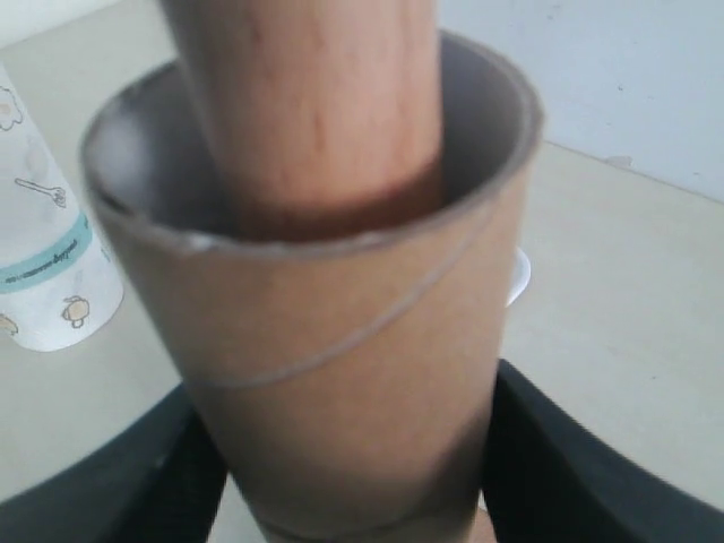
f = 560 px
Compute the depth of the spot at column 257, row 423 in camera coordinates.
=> 2.9 inches
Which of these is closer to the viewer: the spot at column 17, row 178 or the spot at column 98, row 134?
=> The spot at column 98, row 134
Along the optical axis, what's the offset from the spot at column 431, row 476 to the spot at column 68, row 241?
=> 11.1 inches
